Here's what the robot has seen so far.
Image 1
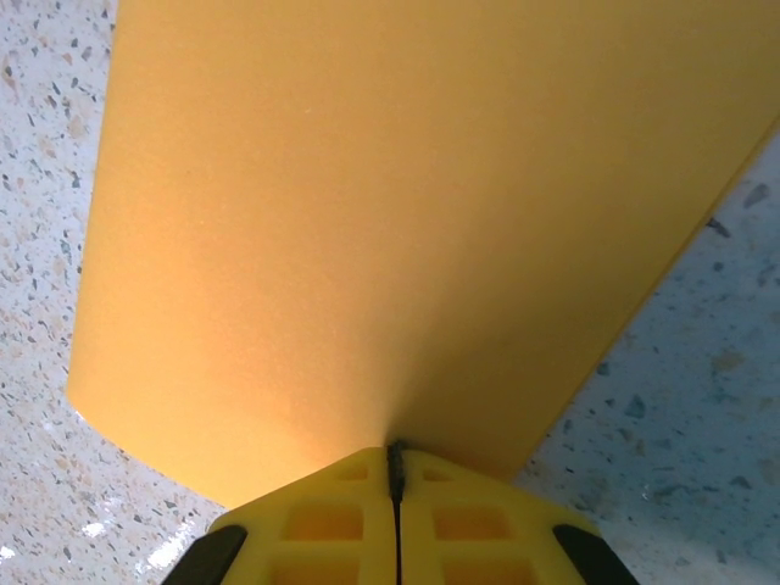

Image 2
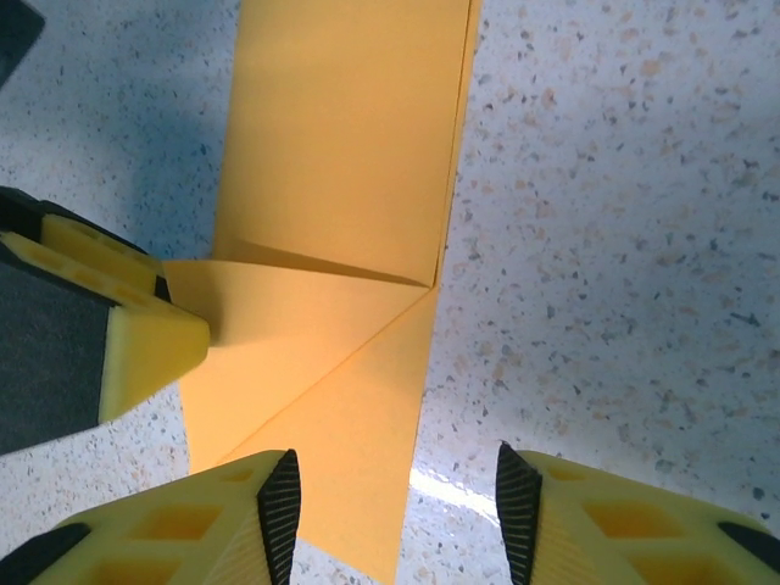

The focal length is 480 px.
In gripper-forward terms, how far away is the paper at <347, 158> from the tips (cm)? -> 9 cm
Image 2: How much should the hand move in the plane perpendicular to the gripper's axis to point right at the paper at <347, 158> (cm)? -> 2 cm to the left / 4 cm up
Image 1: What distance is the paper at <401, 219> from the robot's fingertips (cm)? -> 5 cm
